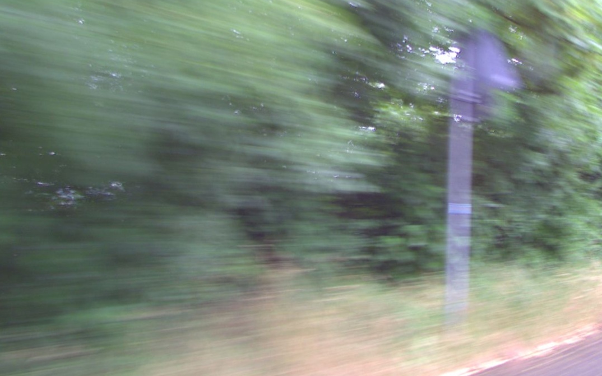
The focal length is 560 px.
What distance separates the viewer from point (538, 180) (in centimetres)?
1012

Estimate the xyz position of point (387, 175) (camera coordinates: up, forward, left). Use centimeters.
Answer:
(15, 739, -115)

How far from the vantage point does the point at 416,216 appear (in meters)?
8.08

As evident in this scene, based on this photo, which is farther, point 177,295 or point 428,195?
point 428,195

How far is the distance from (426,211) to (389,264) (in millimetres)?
1010

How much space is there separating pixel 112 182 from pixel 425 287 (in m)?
5.22

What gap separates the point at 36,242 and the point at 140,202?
824 mm

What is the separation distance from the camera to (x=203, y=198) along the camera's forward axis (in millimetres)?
5010

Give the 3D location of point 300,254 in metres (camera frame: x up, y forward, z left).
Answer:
(-0.74, 6.29, 0.00)

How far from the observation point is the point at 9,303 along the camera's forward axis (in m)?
3.92

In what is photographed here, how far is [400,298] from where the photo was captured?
22.3 ft

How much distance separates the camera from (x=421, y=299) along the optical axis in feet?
25.0

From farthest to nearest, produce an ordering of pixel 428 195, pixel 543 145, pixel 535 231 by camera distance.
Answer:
pixel 535 231 > pixel 543 145 > pixel 428 195

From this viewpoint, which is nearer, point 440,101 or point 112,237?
point 112,237

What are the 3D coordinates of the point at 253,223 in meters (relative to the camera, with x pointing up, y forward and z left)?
(-0.41, 6.45, 0.54)

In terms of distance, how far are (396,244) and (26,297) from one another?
16.0 ft

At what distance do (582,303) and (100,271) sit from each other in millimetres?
5843

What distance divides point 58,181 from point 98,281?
989 mm

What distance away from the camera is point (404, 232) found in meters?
7.90

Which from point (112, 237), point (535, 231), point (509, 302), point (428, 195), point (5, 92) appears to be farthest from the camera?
point (535, 231)

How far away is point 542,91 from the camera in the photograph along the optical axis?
743cm

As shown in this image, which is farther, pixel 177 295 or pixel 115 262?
pixel 177 295

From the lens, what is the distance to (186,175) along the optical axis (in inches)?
187
